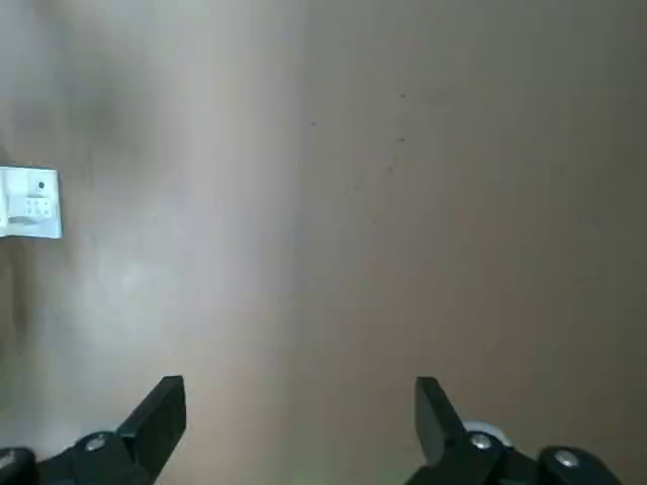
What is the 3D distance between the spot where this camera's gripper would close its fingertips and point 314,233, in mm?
407

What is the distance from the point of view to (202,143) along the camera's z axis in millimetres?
541

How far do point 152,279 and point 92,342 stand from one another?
0.492 feet

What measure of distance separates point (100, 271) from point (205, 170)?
22.8 cm

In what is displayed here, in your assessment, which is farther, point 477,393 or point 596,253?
point 477,393

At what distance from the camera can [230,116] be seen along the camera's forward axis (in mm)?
532

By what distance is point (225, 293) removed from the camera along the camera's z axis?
58.3 cm

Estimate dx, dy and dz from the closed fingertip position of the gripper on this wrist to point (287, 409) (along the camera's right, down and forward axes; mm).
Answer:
(-50, 206, 459)

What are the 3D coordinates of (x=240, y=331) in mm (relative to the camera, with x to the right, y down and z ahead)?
(-129, 133, 594)

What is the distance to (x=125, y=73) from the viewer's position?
52.9cm

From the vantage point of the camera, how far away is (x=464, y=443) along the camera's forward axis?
0.10 metres

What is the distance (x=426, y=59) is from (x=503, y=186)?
197 millimetres

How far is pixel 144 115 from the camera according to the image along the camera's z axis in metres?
0.54

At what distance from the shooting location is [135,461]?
0.346 ft

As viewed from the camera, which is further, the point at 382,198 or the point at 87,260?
the point at 87,260

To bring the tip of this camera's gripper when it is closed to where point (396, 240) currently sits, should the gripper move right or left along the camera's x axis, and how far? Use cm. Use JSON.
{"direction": "right", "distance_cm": 11.0}

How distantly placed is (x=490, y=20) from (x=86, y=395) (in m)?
0.81

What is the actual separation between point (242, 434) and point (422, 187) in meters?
0.48

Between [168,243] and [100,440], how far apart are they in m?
0.51

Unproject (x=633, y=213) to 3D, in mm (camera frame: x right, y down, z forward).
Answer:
(415, -41, 523)

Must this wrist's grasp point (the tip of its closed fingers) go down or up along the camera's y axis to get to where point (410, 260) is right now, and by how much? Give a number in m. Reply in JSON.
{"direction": "up", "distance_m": 0.032}

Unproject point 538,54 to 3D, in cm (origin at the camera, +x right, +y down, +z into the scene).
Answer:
(27.1, -24.2, 49.3)

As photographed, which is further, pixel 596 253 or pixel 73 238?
pixel 73 238

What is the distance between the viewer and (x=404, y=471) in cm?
62.3

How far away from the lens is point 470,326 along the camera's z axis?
0.57 meters
